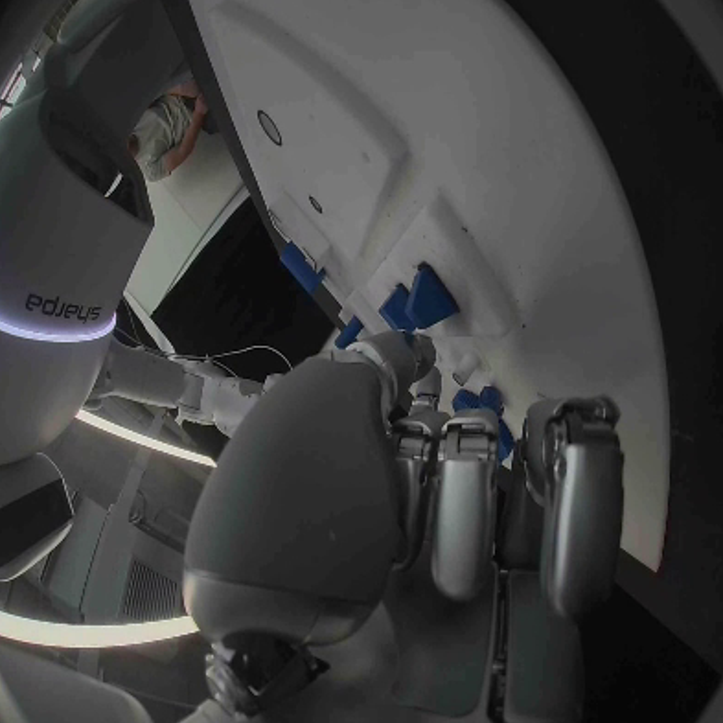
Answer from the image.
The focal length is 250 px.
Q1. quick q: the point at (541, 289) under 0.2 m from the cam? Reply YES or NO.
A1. YES

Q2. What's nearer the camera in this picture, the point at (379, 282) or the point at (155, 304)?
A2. point at (379, 282)

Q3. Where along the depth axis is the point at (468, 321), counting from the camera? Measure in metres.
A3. 0.102

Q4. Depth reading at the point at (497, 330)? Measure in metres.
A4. 0.087

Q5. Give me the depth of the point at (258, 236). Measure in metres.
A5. 1.600

